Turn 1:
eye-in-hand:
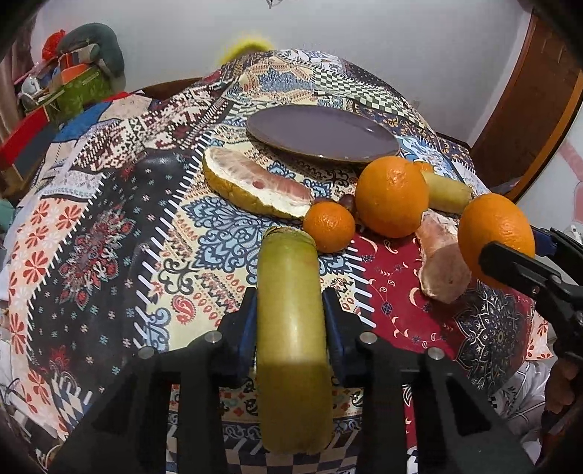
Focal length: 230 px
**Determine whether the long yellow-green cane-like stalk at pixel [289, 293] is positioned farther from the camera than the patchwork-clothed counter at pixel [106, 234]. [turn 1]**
Nope.

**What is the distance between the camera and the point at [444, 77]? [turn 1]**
114.2 centimeters.

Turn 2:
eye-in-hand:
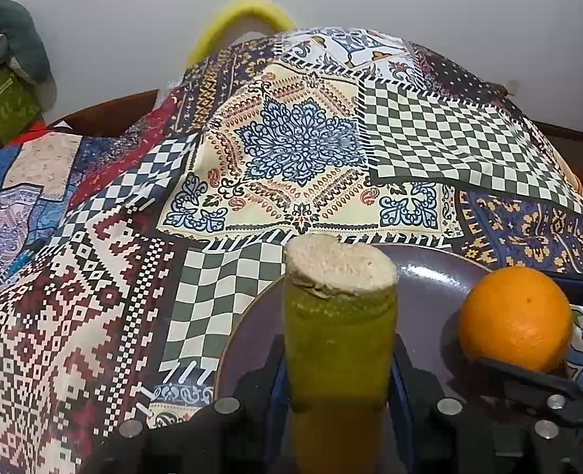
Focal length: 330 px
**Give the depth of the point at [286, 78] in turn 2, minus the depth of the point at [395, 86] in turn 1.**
-94.3 centimeters.

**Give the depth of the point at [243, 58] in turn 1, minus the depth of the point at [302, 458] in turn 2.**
42.2 centimeters.

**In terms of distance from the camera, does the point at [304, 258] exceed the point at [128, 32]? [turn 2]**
Nope.

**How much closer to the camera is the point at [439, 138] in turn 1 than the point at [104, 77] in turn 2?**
74.3 centimeters.

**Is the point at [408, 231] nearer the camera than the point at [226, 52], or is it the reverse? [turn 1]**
The point at [408, 231].

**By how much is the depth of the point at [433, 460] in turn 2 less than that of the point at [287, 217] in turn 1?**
11.6 centimeters.

